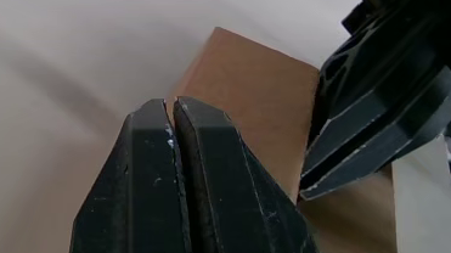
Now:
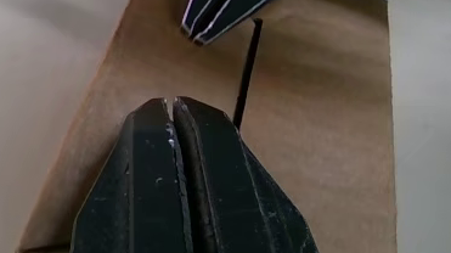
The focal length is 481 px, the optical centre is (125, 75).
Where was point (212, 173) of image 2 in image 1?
on the gripper
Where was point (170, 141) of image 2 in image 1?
on the gripper
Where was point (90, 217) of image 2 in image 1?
on the gripper
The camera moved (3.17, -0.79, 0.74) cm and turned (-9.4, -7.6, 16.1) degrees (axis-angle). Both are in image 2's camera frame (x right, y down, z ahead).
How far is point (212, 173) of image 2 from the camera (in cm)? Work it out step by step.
Same point in image 1: it moves with the camera, so can't triangulate
Depth ≈ 6.6 cm
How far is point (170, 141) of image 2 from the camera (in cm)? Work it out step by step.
Same point in image 1: it moves with the camera, so can't triangulate
Depth ≈ 7.3 cm
